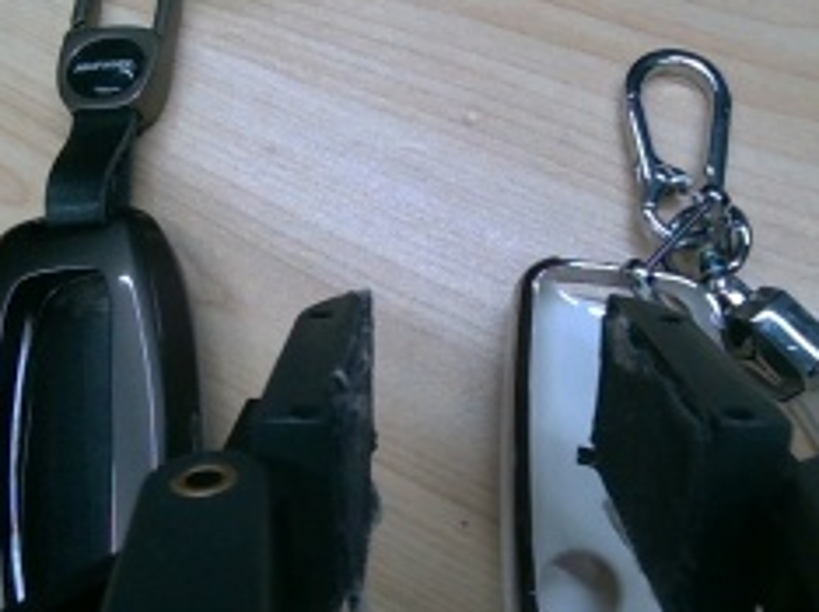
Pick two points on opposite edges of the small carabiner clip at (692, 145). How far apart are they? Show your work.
Actual size: about 1.8 cm
Opposite edges: (635, 145), (726, 145)
Size in pixels = 726 - 635 = 91 px
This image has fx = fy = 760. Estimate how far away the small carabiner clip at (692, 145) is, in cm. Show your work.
Depth = focal length * actual size / size in pixels = 760 * 1.8 / 91 = 15.0 cm
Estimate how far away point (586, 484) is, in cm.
12.2
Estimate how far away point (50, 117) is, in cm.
15.8
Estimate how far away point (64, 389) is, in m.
0.126
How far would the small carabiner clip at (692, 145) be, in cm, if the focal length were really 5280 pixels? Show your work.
Depth = focal length * actual size / size in pixels = 5280 * 1.8 / 91 = 104.4 cm
